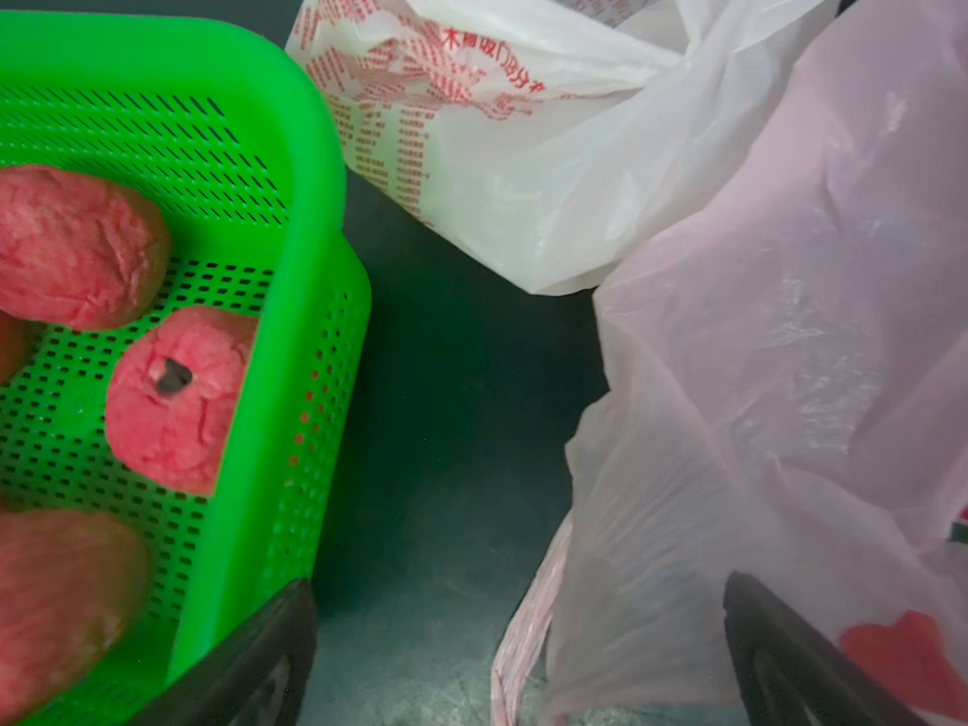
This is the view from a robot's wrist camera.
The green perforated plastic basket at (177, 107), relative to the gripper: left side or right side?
left
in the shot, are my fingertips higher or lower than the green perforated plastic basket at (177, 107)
lower
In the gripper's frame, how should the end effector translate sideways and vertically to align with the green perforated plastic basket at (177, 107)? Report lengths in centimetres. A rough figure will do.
left: 13 cm, up: 10 cm
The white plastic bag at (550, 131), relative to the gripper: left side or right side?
right
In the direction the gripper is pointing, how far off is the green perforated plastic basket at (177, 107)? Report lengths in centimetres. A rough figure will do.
12 cm
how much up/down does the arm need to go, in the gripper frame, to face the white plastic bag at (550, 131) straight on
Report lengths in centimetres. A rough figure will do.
up: 9 cm
